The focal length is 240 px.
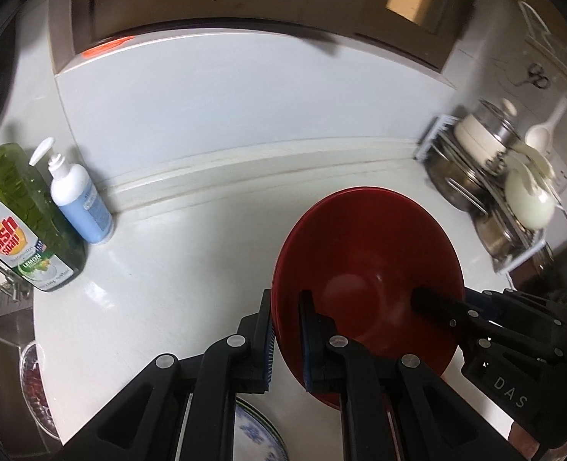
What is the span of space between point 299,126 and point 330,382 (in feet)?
1.215

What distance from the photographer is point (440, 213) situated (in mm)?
456

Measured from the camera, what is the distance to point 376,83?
0.325m

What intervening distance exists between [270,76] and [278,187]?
0.617 ft

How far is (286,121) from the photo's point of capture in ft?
1.121

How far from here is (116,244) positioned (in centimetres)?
28.6

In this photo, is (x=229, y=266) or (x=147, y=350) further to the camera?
(x=229, y=266)

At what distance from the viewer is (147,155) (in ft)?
0.924

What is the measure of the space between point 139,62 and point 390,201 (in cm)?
28.4

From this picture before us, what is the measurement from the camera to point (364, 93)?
34.0 centimetres

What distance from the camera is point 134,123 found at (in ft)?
0.759

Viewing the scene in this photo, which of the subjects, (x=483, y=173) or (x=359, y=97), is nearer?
(x=359, y=97)

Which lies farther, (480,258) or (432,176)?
(432,176)

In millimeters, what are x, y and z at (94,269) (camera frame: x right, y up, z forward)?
(-276, -54, 257)

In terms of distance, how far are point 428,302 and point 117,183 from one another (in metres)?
0.396

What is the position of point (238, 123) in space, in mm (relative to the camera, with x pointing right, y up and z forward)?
(-66, 155, 311)

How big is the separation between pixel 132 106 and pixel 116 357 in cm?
30.7

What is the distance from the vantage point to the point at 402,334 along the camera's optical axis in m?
0.129

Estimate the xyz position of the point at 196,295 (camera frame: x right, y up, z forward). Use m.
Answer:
(-0.110, -0.081, 0.273)

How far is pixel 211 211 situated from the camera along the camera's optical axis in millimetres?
347

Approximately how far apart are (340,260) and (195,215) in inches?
10.01

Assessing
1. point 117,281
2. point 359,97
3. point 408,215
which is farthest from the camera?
point 359,97

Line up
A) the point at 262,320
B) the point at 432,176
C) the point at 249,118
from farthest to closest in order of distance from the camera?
the point at 432,176 → the point at 249,118 → the point at 262,320
